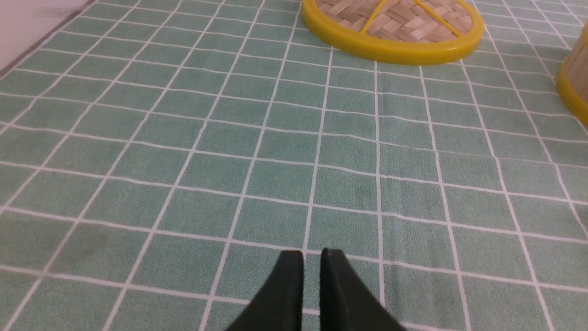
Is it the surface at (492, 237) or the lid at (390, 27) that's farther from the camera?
The lid at (390, 27)
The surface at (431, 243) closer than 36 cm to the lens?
Yes
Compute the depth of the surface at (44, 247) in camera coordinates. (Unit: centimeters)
24.5 cm
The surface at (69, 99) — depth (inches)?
13.7 in
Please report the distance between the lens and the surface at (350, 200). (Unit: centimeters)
29.2 cm
